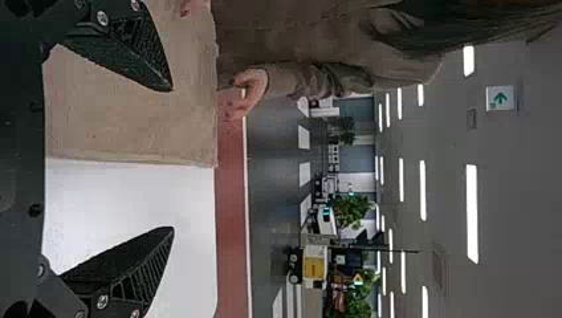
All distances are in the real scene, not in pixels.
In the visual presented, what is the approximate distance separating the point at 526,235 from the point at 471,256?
1.282 meters

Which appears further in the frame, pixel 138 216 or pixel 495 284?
pixel 495 284

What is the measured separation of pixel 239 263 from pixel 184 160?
2.867 metres

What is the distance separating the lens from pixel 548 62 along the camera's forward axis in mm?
2295

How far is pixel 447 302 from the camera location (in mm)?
4768

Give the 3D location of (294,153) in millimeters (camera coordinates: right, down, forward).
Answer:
(213, -106, 6400)

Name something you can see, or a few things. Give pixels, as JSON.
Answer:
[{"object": "towel", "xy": [125, 119]}]

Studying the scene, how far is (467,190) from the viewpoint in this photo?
3837mm

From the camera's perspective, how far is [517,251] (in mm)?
2757

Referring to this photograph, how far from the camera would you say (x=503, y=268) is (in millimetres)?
3031

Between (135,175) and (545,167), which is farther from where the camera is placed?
(545,167)

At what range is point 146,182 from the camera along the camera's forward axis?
1.422ft

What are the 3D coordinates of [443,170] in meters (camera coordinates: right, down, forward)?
(2.688, 0.212, 4.868)

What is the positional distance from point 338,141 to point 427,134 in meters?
7.282

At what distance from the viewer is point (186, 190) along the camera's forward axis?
0.536m

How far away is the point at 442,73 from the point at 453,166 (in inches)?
63.22

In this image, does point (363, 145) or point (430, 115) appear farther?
point (363, 145)

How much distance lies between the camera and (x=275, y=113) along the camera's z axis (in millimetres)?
4758
